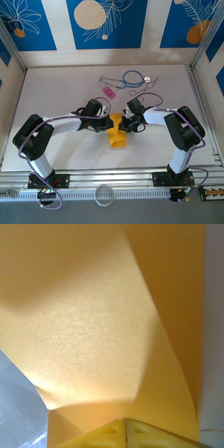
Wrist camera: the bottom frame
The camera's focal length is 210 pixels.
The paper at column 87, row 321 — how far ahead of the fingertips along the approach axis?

1.2 centimetres

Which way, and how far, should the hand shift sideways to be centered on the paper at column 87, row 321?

1.6 centimetres to the left

